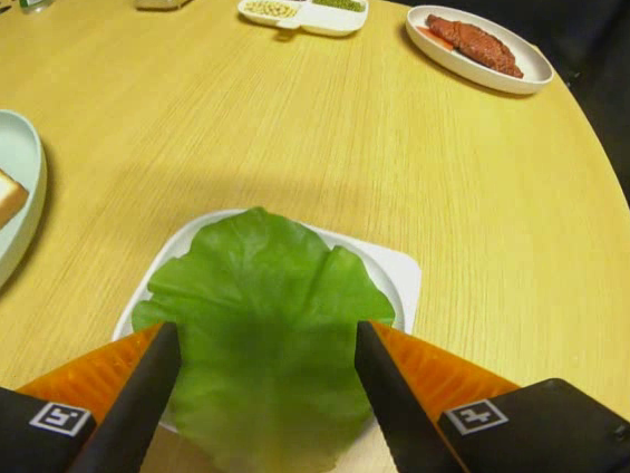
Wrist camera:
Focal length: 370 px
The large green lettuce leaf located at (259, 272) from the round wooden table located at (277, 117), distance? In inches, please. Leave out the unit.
6.4

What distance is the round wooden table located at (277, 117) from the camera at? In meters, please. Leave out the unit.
0.274

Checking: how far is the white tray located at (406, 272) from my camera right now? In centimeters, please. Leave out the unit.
20.4

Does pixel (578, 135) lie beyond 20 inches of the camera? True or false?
False.

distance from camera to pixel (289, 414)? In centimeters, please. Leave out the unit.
14.1

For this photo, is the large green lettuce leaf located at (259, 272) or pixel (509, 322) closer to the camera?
large green lettuce leaf located at (259, 272)

